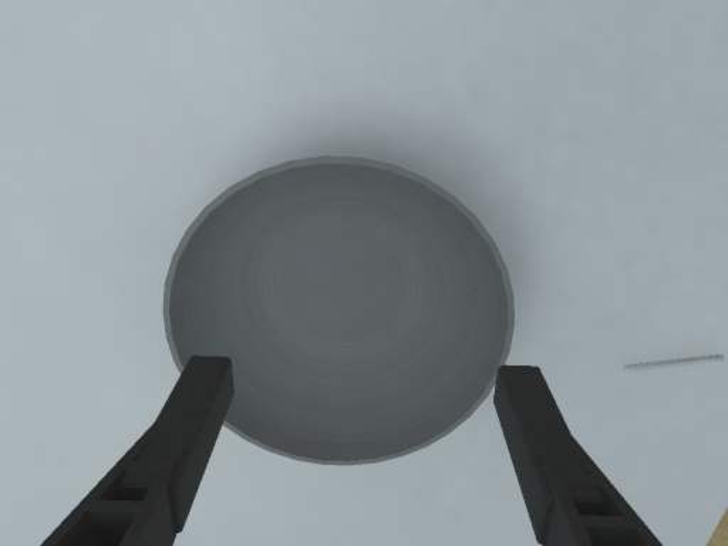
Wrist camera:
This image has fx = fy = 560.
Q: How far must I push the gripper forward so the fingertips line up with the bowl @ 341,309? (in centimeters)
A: 15.4 centimeters more.
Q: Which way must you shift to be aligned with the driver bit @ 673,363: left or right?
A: Should be right.
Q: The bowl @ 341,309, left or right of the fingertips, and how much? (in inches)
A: From here, 0.6 inches to the left.
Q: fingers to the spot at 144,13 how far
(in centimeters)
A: 20.5 centimeters away.
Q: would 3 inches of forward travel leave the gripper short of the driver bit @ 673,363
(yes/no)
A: Yes
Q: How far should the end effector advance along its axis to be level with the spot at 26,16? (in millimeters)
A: 158 millimeters from the fingertips.
